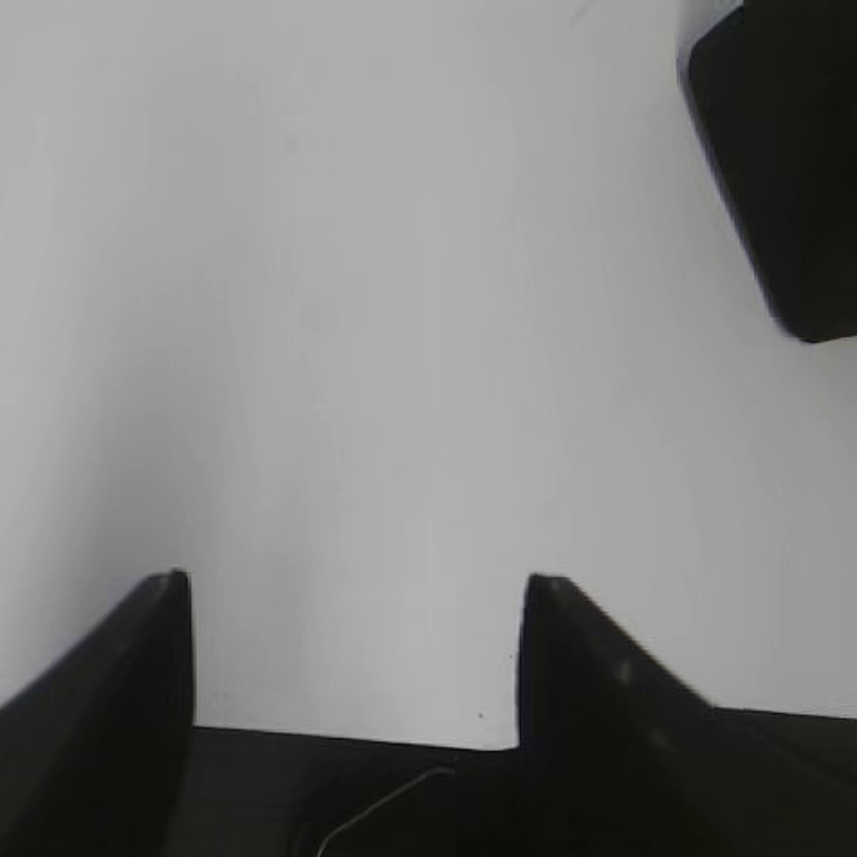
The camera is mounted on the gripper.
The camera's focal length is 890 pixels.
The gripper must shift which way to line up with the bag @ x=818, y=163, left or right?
Looks like right.
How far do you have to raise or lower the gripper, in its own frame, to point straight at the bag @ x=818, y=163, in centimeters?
Shift 3.7 centimeters up.
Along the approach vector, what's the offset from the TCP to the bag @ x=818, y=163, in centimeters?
27.1 centimeters more.
